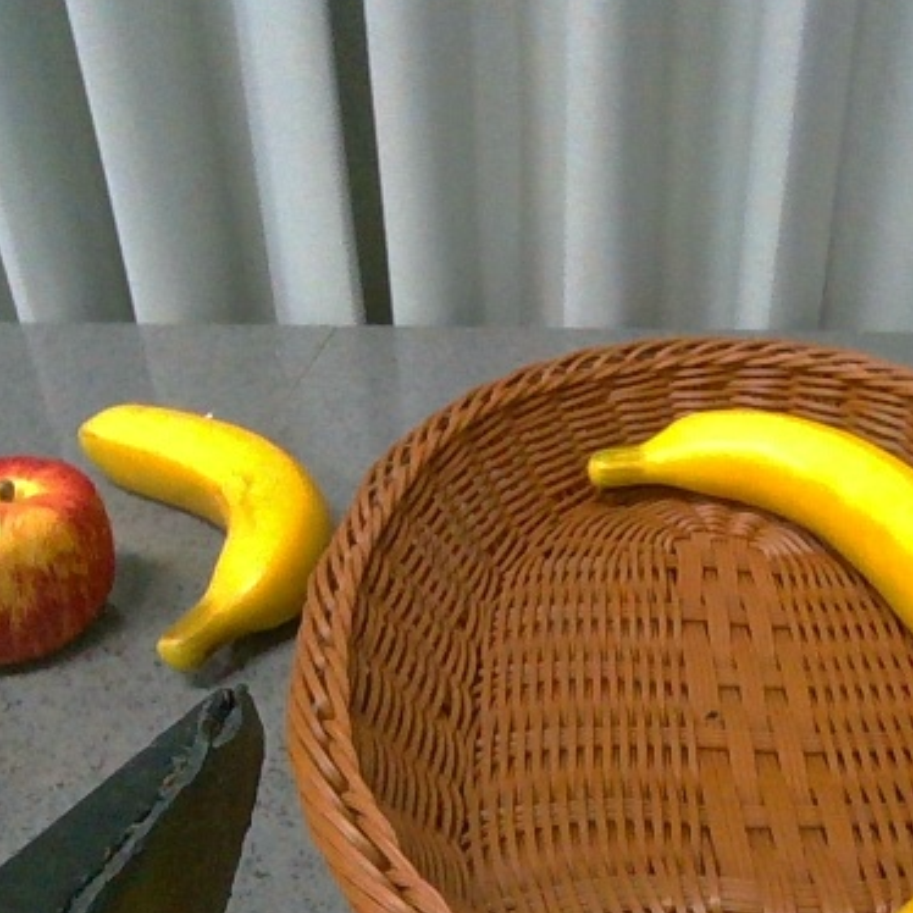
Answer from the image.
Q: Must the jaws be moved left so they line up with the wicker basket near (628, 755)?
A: No.
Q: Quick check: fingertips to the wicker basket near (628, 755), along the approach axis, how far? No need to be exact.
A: The forward distance from the fingertips along the gripper's axis to the wicker basket near (628, 755) is 14 cm.
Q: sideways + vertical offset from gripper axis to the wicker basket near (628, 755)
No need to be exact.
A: Aligning the claw with the wicker basket near (628, 755) in the tool frame takes 2 cm to the right and 15 cm down.
